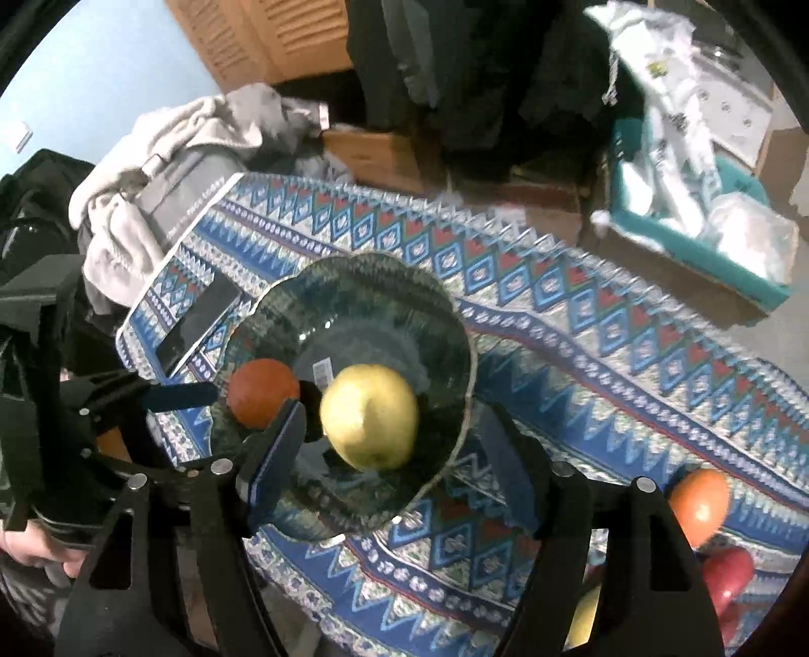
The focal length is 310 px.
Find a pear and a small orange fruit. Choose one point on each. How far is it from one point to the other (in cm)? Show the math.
Pear: at (369, 409), depth ≈ 19.1 cm
Small orange fruit: at (262, 384), depth ≈ 25.0 cm
Difference in the image plane ≈ 9.7 cm
Depth difference = 25.0 - 19.1 = 5.9 cm
Distance = √(difference in the image plane² + depth difference²) = √(9.7² + 5.9²) = 11.4 cm
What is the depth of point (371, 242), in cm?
33.8
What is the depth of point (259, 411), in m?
0.244
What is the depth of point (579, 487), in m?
0.062
